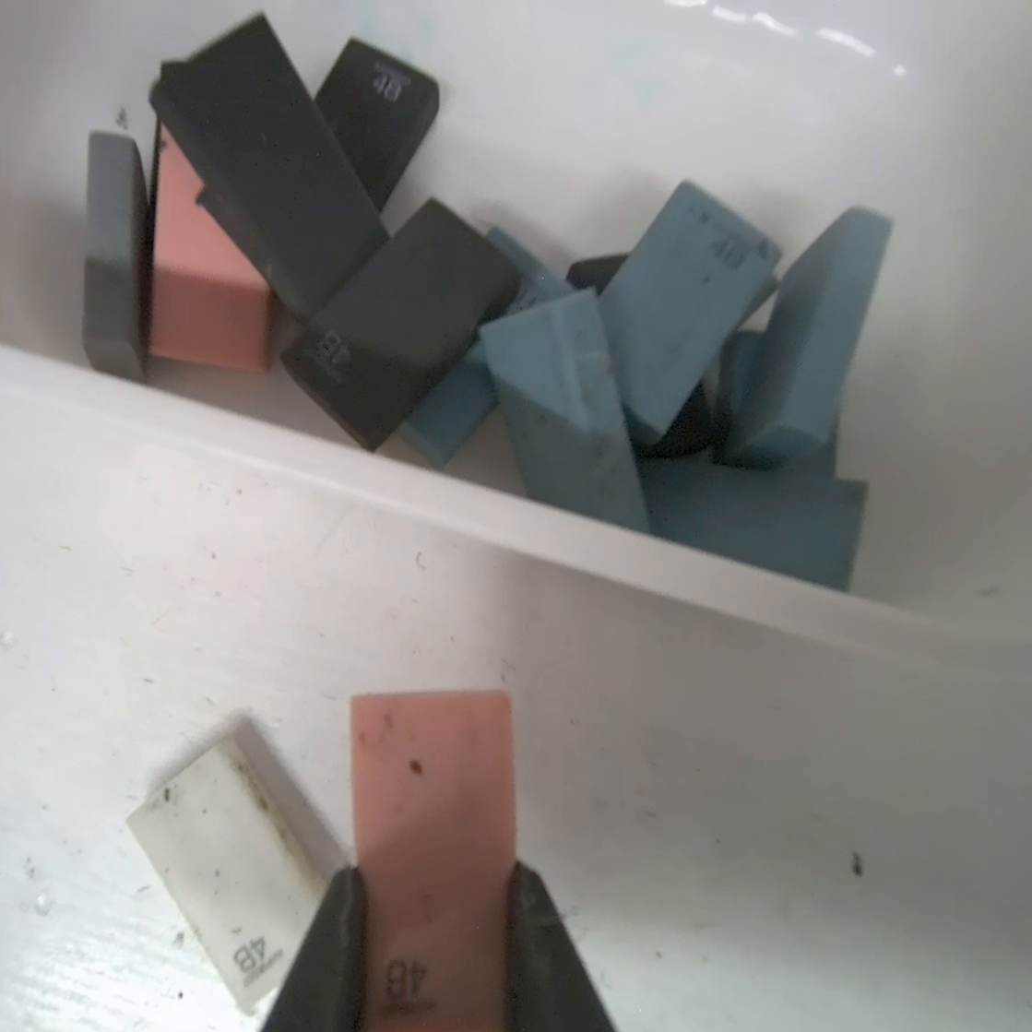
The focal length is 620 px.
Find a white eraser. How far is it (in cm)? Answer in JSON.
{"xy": [245, 885], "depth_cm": 12.8}
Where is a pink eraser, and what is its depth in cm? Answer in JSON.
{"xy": [436, 843], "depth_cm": 9.0}
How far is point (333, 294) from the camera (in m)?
0.127
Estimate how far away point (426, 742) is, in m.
0.092
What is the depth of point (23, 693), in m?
0.142
